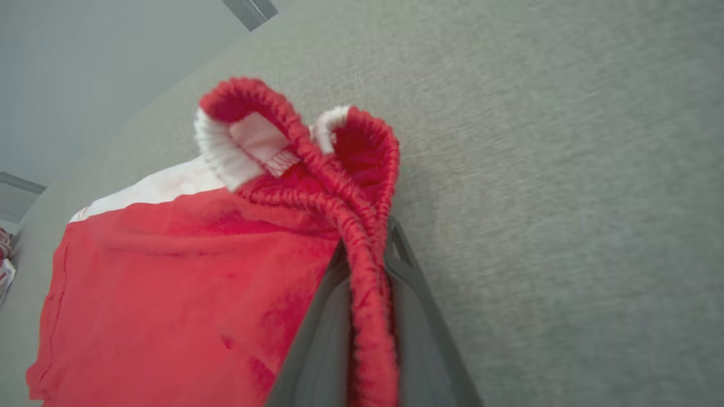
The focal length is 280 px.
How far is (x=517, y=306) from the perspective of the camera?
3.66 inches

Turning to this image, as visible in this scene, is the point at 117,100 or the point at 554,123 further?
the point at 117,100

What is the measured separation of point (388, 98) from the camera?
0.15 metres

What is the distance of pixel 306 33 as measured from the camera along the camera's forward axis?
0.689ft

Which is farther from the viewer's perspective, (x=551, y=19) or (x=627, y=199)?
(x=551, y=19)

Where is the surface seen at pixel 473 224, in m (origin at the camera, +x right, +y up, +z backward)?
(0.043, -0.009, -0.108)

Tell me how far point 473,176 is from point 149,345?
0.19m

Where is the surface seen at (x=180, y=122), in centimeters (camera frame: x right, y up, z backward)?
(-16.3, 7.1, -24.8)

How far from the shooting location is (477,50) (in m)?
0.14

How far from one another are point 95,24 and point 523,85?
2.244ft

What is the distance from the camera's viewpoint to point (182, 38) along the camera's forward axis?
50.9 cm

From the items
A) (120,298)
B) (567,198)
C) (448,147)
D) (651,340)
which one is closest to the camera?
(651,340)

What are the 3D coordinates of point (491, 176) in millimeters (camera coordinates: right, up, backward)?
(52, 10, -111)

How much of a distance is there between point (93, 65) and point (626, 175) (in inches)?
31.14

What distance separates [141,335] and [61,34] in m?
0.64

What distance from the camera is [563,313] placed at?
0.09 m

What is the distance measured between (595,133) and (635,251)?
0.04 m

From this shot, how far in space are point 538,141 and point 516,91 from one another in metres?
0.03

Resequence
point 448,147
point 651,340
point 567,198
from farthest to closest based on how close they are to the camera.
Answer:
point 448,147
point 567,198
point 651,340

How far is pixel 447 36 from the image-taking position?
149 millimetres

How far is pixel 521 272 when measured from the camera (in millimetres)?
96

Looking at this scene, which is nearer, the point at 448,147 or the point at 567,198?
the point at 567,198

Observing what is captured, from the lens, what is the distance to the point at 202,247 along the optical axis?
0.499 ft
